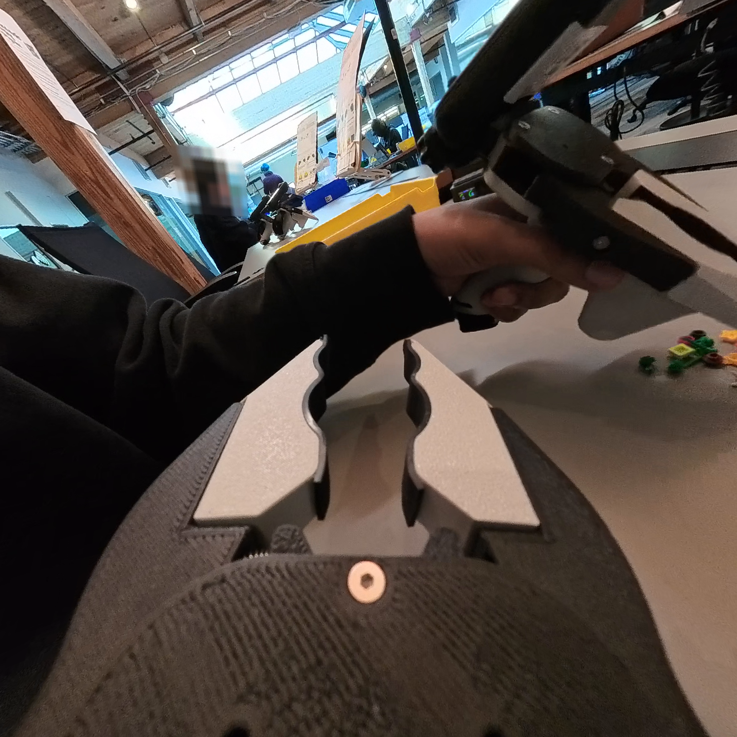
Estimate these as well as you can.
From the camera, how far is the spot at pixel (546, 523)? about 0.062 m
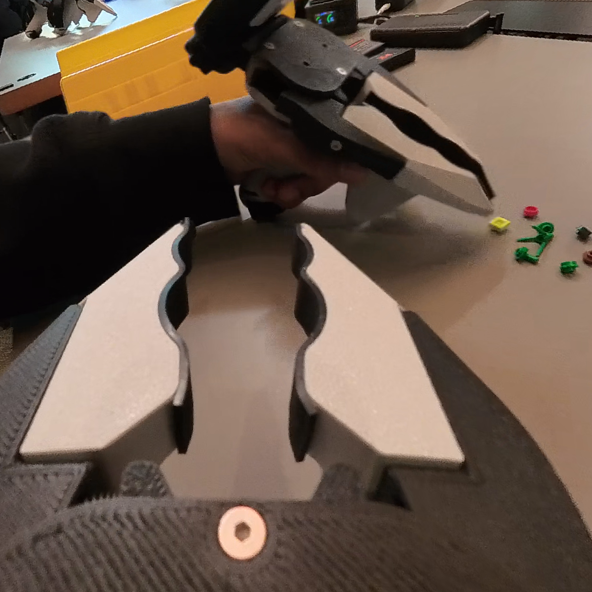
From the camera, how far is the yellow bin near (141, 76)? about 0.390 m
